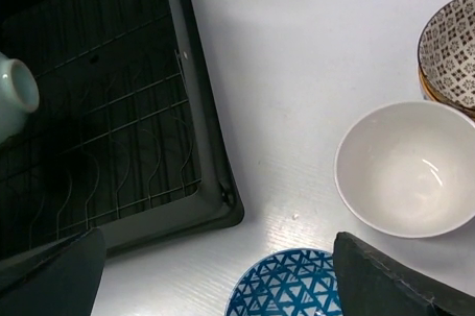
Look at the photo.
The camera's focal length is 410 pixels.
Which side of the cream bowl at (x=416, y=165) would you tap to send it toward the middle of the picture, right or left?
right
Of the two upright gridlines in a rule-of-thirds overlay, which one, right or left, is more distant from the cream bowl at (x=416, y=165)?
left
